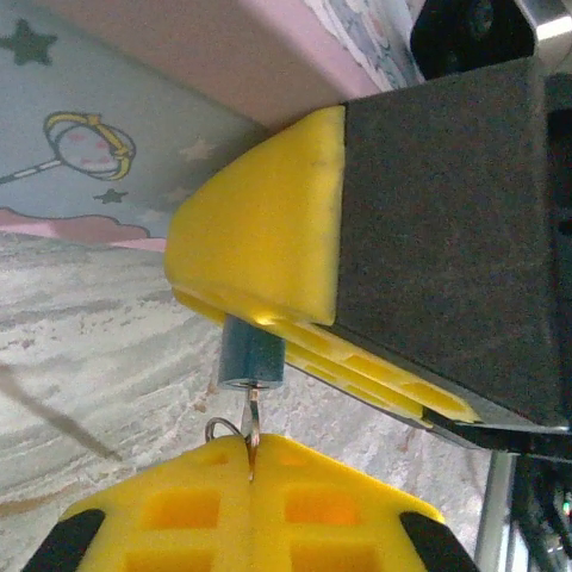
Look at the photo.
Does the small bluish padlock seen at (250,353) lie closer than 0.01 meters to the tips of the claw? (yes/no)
no
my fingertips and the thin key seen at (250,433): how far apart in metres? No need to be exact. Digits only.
0.01
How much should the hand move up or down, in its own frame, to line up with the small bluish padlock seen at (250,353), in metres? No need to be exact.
up: 0.02
